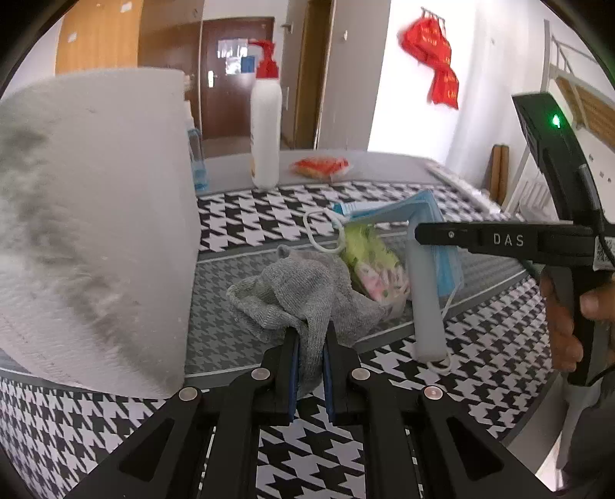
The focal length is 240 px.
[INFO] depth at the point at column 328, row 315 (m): 0.11
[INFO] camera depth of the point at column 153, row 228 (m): 0.10
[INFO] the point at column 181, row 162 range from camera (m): 0.14
